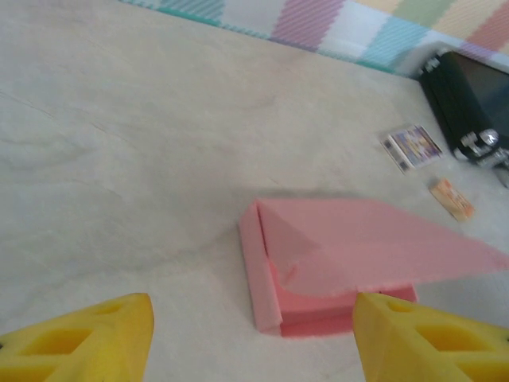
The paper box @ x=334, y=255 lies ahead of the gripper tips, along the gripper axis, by 82 millimeters.
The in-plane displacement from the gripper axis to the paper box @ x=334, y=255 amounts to 50 millimeters to the right and 43 millimeters down.
